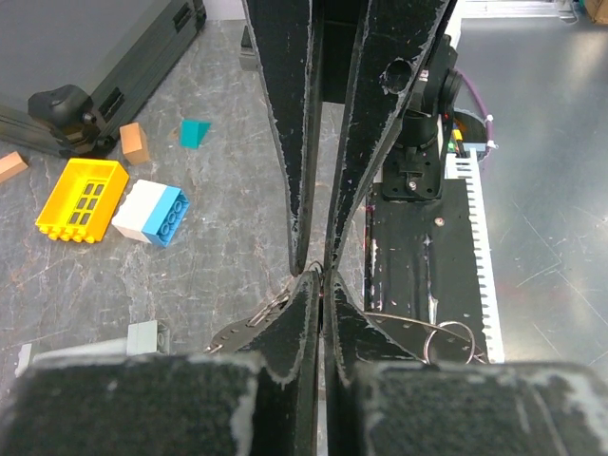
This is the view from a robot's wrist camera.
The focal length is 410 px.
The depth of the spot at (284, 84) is 12.2 cm.
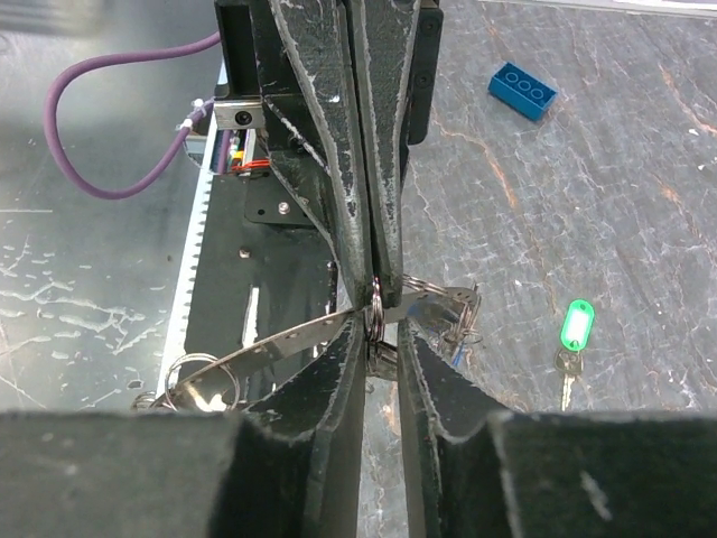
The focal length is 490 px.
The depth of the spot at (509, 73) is 49.8 cm.
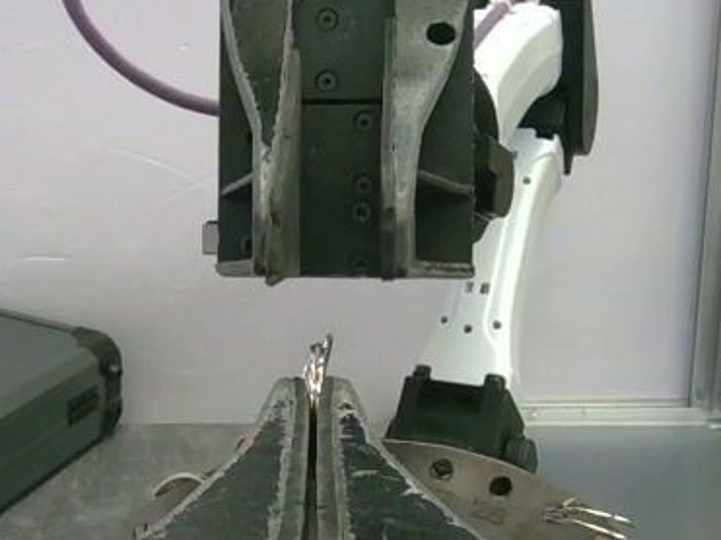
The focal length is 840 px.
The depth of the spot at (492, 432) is 49.2 cm.
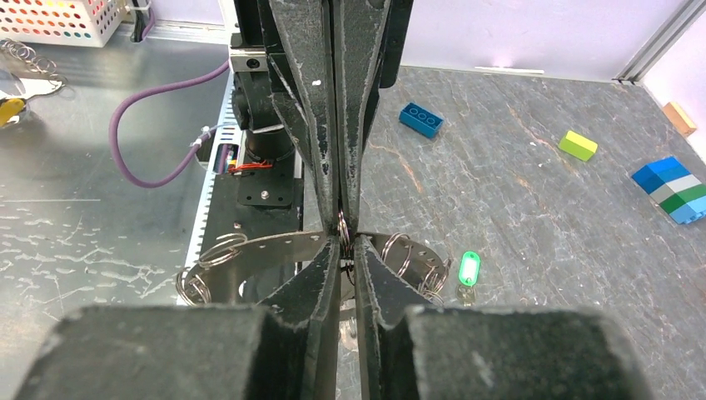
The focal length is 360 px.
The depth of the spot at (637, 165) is 60.6 cm.
